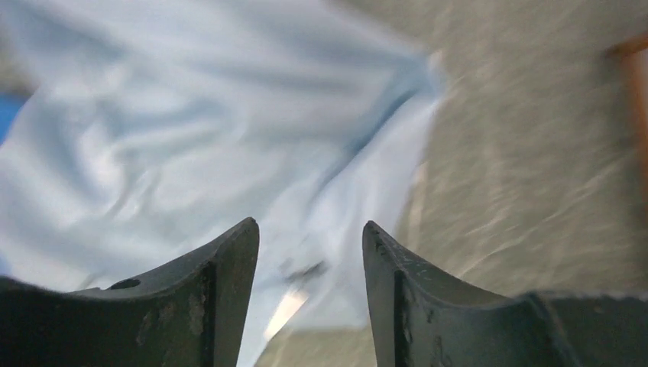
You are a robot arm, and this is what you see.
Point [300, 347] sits 33.6 cm from the camera.
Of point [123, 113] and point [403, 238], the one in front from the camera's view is point [123, 113].
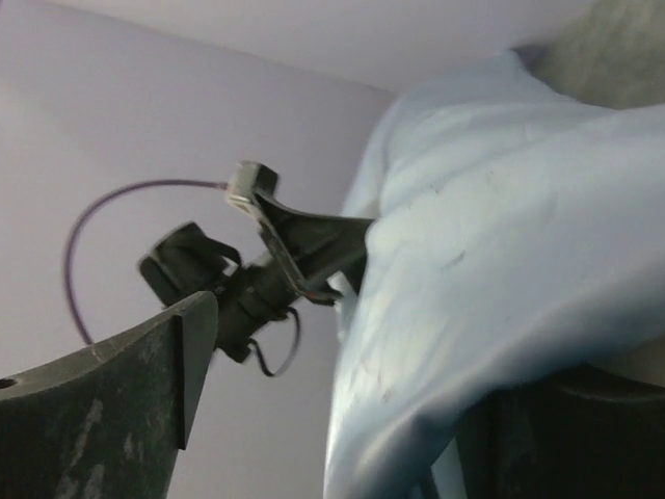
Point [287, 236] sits 37.9 cm from the camera.
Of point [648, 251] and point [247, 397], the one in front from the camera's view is point [648, 251].
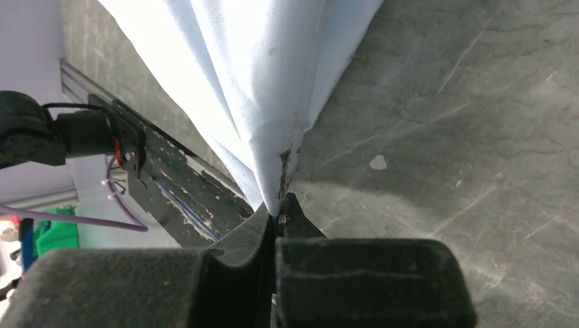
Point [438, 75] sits 14.5 cm from the camera.
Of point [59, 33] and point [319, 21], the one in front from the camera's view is point [319, 21].
